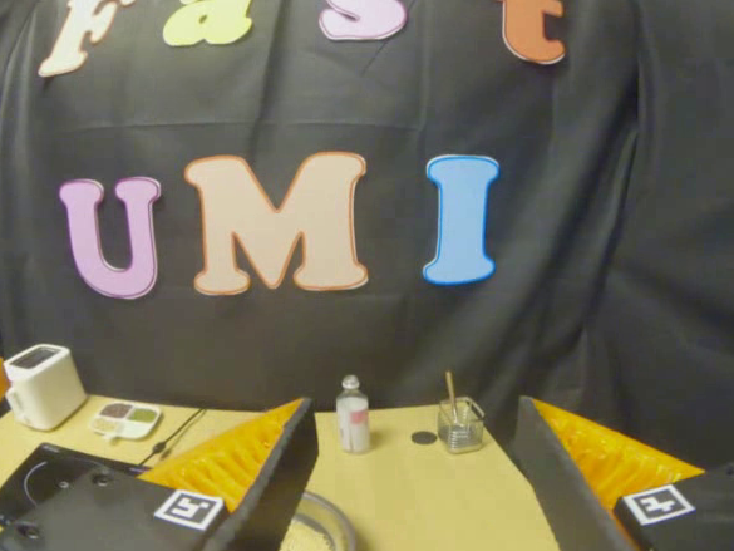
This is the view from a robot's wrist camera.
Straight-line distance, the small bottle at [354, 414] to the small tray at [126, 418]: 597 mm.
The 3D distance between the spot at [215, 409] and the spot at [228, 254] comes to 465 mm.
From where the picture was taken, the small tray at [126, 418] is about 822 mm away.
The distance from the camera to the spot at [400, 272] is 891 mm.
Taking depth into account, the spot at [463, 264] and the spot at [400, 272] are 145 mm apart.
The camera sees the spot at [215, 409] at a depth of 941 mm.
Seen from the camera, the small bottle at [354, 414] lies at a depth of 739 mm.
